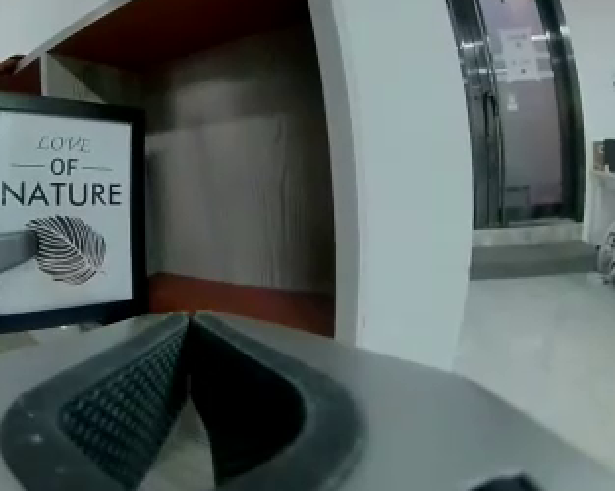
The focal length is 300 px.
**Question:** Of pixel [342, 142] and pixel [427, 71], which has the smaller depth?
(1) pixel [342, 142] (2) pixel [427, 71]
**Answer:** 1

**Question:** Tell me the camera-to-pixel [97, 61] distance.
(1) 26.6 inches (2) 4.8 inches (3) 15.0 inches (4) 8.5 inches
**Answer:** 4

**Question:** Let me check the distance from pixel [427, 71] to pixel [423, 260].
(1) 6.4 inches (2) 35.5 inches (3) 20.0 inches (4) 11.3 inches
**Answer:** 1

